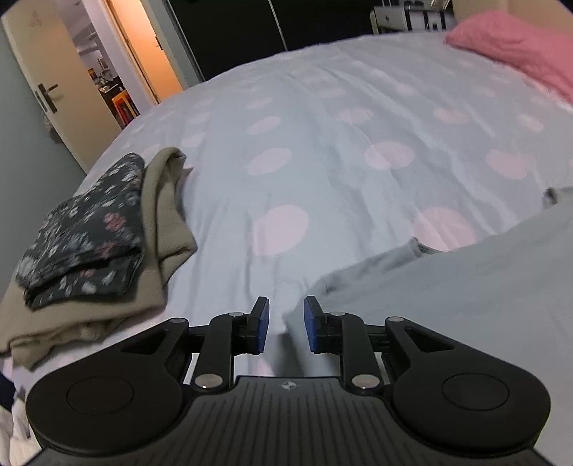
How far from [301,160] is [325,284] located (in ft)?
0.715

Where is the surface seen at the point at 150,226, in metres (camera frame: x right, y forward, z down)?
(-0.163, 0.282, -0.014)

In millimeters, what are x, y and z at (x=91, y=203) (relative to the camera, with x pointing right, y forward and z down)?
(-263, 280, -46)

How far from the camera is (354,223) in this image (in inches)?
10.52

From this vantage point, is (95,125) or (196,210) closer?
(196,210)

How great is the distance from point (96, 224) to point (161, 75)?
3.253 meters

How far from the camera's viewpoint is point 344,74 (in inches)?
23.77

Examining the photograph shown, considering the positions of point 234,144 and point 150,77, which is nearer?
point 234,144

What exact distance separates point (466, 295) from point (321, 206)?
180 millimetres

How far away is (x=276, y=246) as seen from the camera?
27.4 cm

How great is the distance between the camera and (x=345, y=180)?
12.39 inches

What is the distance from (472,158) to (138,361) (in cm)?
39.2

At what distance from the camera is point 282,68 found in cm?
78.6

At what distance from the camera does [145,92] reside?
253.6 cm

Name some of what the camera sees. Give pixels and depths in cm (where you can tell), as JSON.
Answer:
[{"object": "open door", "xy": [53, 90]}, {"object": "folded dark floral garment", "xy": [86, 233], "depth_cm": 23.5}, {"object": "pale grey garment", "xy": [465, 286], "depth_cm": 17.2}]

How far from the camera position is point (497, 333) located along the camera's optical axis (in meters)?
0.149

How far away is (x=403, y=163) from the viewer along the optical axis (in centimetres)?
31.0

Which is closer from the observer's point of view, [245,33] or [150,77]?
[245,33]
